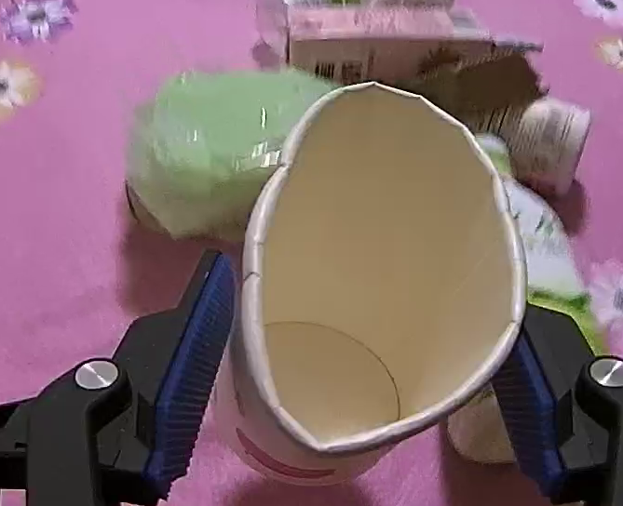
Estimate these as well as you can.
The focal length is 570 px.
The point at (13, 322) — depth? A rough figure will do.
22 cm
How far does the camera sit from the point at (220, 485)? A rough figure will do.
19 cm
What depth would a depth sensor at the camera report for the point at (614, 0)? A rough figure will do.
46 cm
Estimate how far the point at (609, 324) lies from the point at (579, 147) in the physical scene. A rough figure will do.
9 cm
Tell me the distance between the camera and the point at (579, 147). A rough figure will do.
26 cm
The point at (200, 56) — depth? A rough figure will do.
36 cm
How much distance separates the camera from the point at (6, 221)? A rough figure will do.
26 cm
